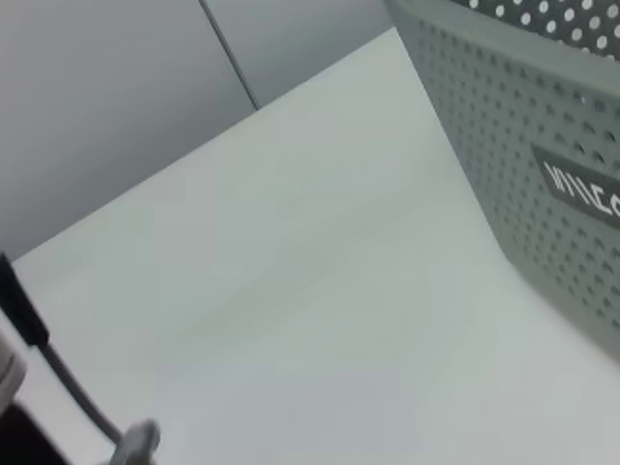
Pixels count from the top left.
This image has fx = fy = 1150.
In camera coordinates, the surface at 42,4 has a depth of 79.4cm.
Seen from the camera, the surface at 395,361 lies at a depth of 50.8cm.
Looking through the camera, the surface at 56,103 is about 82.1cm away.
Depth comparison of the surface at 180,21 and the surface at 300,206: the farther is the surface at 180,21.
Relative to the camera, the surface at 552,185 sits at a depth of 39.0cm.
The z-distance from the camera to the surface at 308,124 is 75.4cm.
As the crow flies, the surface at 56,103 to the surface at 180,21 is 10.6cm.
